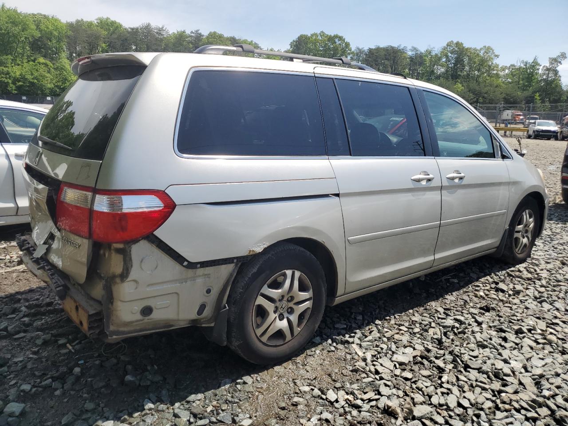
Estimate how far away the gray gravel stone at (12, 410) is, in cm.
238.6
